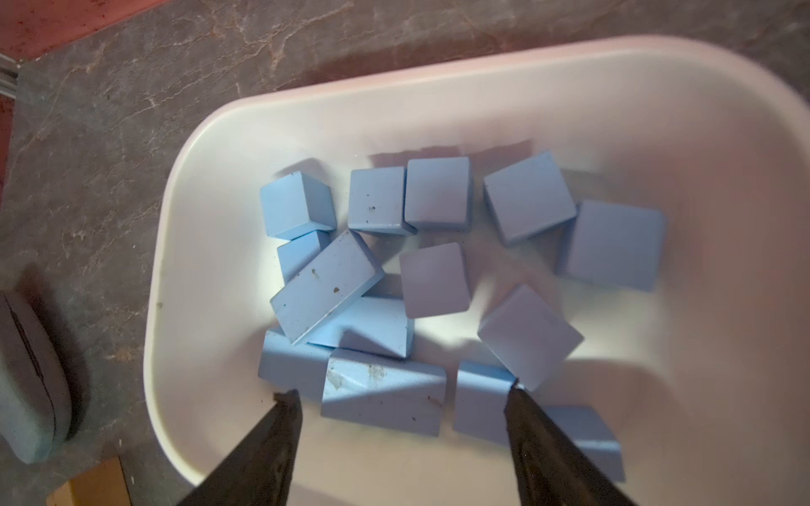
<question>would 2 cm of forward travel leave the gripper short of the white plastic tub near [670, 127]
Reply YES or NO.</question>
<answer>YES</answer>
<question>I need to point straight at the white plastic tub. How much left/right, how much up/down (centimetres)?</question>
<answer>The offset is 9.5 cm right and 7.9 cm up.</answer>
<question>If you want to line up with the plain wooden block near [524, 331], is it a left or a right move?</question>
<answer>right</answer>
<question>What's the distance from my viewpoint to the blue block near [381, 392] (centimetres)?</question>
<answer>Close to 14.2 cm.</answer>
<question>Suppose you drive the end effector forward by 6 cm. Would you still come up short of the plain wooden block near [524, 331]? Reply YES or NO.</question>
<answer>NO</answer>
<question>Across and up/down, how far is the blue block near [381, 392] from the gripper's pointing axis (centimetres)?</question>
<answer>To line the gripper up with the blue block near [381, 392] in its own frame, it should move 1.0 cm left and 3.6 cm down.</answer>
